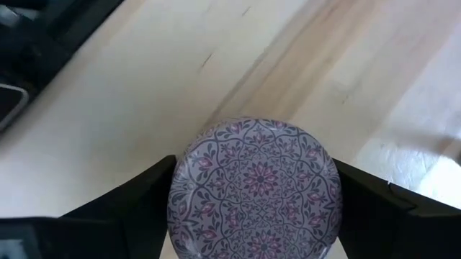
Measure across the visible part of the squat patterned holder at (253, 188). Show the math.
Actual span ~ 5.6 cm
Edge pixels: (170, 188), (341, 188)
Span in the image = 341 - 170 = 171 px
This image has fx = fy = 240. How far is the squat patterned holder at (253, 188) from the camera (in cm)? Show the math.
Distance = focal length * actual span / span in the image = 240 * 5.6 / 171 = 7.9 cm
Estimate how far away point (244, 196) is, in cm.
7.3
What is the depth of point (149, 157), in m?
0.11
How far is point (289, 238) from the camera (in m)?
0.07
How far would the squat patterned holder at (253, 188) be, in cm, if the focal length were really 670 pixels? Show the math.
Distance = focal length * actual span / span in the image = 670 * 5.6 / 171 = 21.9 cm
